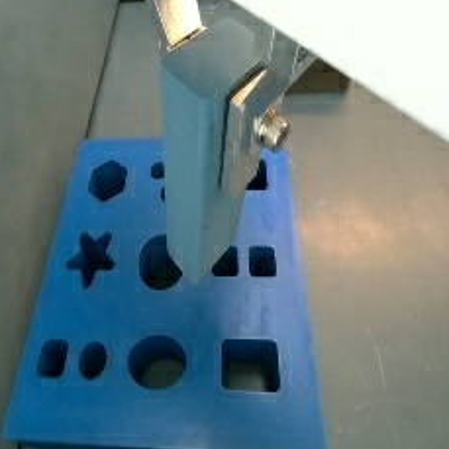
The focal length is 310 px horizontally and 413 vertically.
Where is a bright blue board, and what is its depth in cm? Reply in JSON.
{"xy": [265, 404], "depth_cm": 22.0}
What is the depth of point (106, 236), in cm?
29.5
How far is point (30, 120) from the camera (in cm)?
36.2
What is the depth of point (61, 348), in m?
0.26
